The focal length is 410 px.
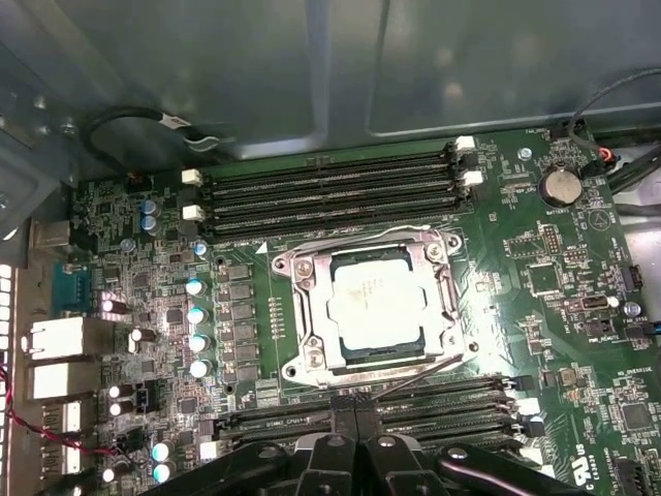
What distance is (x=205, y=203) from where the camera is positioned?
0.217 meters

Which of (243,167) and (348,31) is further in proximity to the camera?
(243,167)

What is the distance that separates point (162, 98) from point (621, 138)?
10.45 inches

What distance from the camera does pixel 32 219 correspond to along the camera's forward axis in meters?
0.196

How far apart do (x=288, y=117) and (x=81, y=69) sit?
8.9 centimetres

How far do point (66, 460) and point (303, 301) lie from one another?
0.130 meters

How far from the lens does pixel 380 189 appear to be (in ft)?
0.751

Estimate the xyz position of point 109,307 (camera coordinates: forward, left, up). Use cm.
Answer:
(20.3, 10.9, -2.8)

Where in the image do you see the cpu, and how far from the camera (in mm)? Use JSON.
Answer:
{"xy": [377, 300], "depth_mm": 208}

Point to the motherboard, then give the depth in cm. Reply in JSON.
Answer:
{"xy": [578, 311], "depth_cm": 21.4}

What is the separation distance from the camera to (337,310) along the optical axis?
20.8cm

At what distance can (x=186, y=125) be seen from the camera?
0.198m

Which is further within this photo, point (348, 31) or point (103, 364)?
point (103, 364)

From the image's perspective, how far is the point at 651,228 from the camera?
0.788ft

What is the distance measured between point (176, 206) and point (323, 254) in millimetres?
88

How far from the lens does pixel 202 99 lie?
0.599 feet

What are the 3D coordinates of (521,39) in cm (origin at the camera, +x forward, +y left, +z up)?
(16.7, -8.0, 8.8)

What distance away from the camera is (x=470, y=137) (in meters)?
0.217

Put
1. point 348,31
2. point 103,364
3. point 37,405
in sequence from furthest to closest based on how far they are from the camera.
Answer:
point 103,364 > point 37,405 > point 348,31
